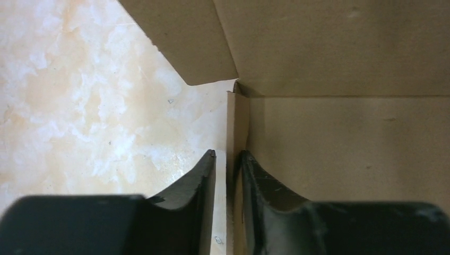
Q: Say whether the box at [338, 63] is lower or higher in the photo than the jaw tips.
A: higher
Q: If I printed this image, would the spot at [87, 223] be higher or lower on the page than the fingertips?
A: lower
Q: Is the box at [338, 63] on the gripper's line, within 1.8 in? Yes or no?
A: no
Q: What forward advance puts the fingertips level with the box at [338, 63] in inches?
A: 0.3
